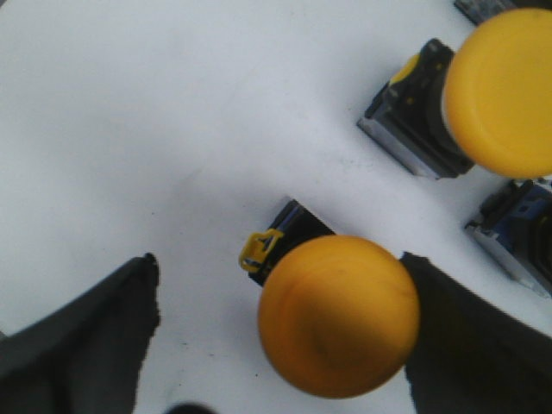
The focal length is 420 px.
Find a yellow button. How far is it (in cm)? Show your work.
Pixel: (340, 306)
Opposite edges: (338, 235), (338, 397)
Size in the image = 397 - 235 = 162 px
True size ≈ 3.7 cm
Depth = focal length · true size / size in the image = 420 · 3.7 / 162 = 9.6 cm
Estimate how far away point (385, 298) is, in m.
0.097
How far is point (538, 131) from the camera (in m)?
0.095
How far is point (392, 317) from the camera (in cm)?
9.7
